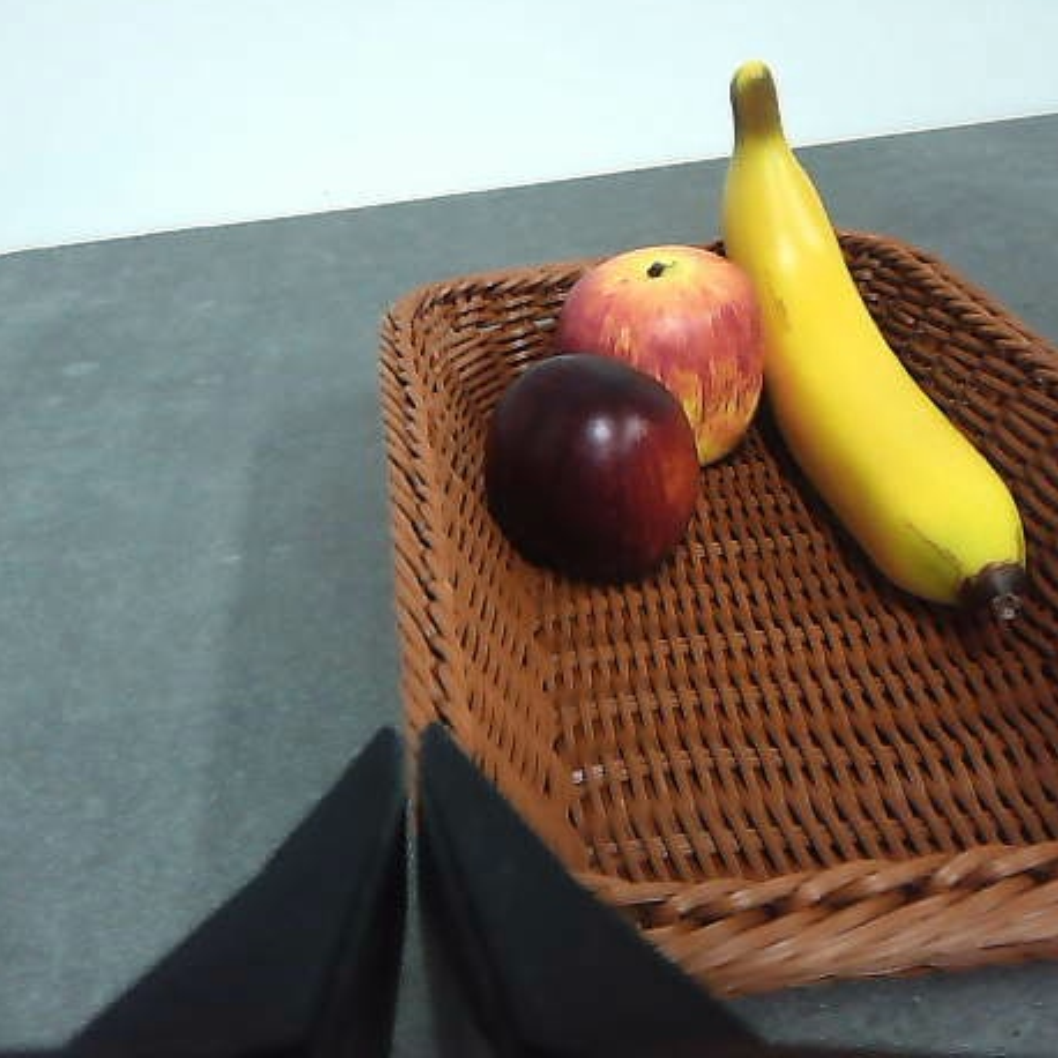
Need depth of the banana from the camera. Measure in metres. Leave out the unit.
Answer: 0.287
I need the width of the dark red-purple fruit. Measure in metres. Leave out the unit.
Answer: 0.062
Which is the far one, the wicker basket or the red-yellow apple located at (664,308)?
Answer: red-yellow apple
